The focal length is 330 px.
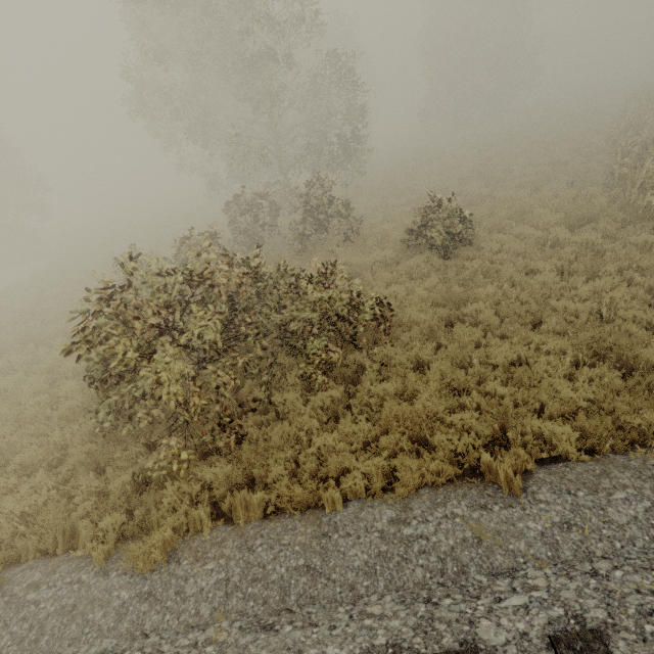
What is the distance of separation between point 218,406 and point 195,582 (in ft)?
8.06

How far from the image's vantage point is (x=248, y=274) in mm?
6566

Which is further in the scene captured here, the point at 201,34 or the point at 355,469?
the point at 201,34

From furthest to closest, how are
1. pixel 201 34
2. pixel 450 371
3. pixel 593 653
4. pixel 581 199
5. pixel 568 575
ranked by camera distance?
pixel 201 34 → pixel 581 199 → pixel 450 371 → pixel 568 575 → pixel 593 653

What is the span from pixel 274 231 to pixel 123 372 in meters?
12.4

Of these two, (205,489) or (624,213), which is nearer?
(205,489)

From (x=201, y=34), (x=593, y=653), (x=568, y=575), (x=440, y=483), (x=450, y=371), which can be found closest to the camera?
(x=593, y=653)

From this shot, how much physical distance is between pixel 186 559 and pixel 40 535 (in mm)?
2958

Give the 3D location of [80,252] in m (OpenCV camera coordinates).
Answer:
(-19.98, -6.00, 26.47)

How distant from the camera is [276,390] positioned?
6.91 meters

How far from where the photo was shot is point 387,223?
1437cm

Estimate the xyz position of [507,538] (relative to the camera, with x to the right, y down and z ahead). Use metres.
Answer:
(2.03, 2.38, 3.69)

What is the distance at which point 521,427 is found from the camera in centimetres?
503

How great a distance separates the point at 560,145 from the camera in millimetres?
19797

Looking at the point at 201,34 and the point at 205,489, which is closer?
the point at 205,489

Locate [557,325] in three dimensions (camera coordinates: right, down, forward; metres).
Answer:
(4.80, -0.03, 6.81)

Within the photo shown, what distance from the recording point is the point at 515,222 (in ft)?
39.2

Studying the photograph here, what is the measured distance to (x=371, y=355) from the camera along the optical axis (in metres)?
7.05

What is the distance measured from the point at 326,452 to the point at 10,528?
5.45 m

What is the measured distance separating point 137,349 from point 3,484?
413cm

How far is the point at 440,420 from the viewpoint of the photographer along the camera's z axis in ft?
18.0
